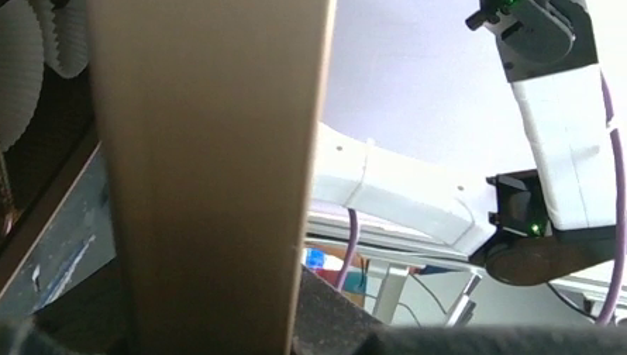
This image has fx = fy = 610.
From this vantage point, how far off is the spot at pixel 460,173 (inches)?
24.7
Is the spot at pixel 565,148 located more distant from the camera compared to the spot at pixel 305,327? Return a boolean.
true
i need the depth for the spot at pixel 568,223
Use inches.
22.1
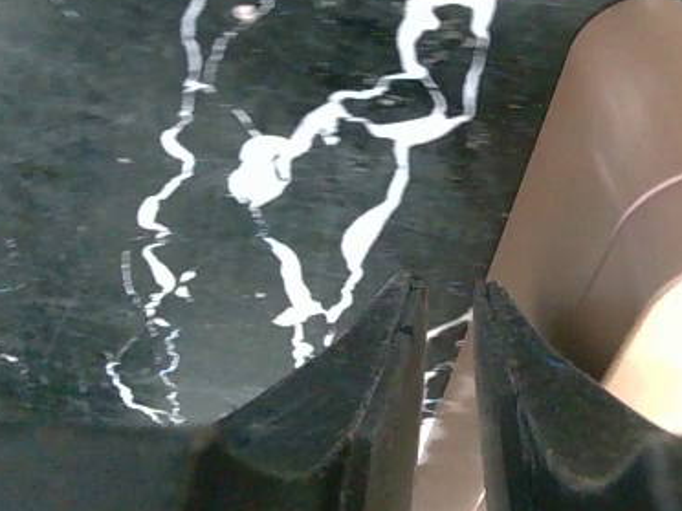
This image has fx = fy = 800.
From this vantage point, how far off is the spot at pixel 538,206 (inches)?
6.3
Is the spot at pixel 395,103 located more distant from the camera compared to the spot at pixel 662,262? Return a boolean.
true
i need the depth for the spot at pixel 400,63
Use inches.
6.0
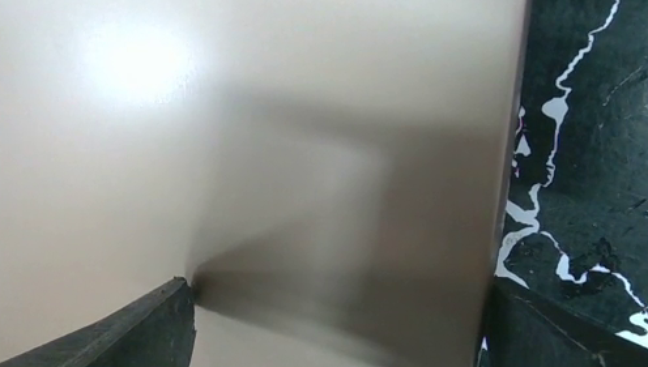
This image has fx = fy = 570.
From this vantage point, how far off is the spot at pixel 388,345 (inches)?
5.5
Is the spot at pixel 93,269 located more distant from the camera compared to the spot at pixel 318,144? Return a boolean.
true
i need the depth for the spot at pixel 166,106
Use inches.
5.6
